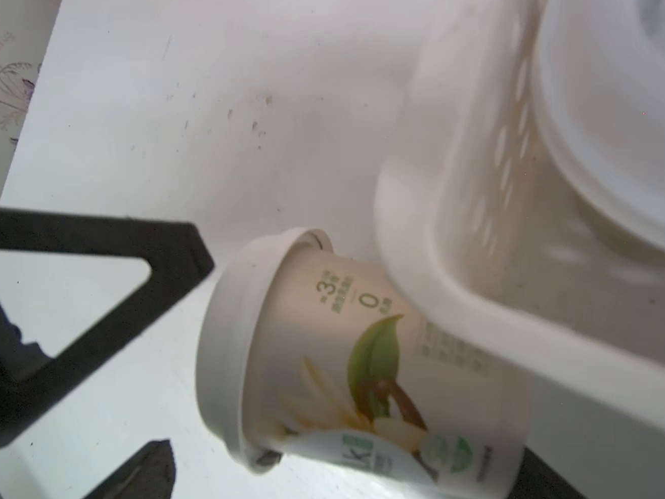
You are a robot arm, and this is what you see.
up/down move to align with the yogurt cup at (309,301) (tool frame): 4.5 centimetres up
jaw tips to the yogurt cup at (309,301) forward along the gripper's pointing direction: 0.6 centimetres
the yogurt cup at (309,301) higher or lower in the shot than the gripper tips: higher
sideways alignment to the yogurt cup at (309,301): 0.5 centimetres left
